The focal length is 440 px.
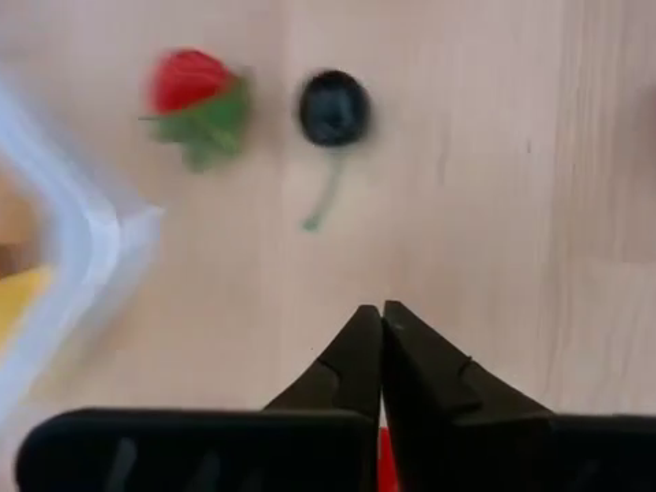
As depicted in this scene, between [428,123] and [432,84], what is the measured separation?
1.3 centimetres

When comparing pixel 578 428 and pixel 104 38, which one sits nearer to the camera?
pixel 578 428

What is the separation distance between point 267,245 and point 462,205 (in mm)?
73

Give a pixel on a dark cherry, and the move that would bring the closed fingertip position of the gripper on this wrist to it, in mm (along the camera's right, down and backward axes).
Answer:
(335, 107), offset (-10, -64, -32)

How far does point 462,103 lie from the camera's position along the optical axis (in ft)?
0.493

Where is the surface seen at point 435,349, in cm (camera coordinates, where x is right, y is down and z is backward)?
(2.0, 1.9, -8.0)

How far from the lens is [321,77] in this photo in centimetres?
14.3

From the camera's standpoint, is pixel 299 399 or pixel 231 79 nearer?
pixel 299 399

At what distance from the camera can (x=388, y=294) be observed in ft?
0.527

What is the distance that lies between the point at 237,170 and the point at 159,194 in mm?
35

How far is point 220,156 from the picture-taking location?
0.564 ft

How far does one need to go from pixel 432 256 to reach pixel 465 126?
0.046m

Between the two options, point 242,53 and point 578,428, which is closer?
point 578,428

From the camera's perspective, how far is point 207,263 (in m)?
0.177

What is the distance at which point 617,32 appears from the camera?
0.138 meters

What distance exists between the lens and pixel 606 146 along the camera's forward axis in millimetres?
141

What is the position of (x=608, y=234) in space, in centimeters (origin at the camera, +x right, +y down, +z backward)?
(9.2, -0.4, -14.2)

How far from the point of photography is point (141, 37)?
0.580ft
